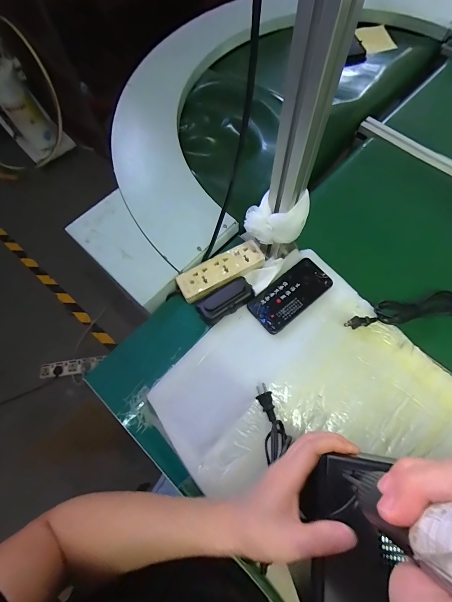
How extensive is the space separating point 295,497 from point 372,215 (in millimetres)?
676

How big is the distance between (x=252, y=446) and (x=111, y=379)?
0.265 meters

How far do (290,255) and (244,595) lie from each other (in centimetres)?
53.3

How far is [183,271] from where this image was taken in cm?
55.7

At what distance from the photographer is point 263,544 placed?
26.8 cm

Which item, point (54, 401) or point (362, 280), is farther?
point (54, 401)

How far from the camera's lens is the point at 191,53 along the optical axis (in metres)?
0.864

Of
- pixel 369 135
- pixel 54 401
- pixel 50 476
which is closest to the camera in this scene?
pixel 369 135

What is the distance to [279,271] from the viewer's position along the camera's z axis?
1.813 feet

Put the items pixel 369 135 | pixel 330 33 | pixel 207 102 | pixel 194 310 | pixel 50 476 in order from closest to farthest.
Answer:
pixel 330 33, pixel 194 310, pixel 369 135, pixel 207 102, pixel 50 476

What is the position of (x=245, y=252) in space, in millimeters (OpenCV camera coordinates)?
(37, -93, 562)

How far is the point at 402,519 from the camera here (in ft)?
0.443

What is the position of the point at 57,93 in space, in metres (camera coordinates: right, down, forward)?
(-0.765, -0.944, 1.329)

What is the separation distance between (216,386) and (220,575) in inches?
9.65

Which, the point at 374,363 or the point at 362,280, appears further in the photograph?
the point at 362,280

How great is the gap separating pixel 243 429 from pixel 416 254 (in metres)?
0.579

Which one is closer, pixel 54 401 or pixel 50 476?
pixel 50 476

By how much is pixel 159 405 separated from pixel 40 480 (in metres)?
0.904

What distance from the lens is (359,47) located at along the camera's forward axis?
2.661ft

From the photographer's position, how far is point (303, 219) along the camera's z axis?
465mm

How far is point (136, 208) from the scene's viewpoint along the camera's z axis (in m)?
0.657

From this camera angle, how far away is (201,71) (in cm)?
80.7

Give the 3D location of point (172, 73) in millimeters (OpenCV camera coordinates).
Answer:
(-154, -650, 835)
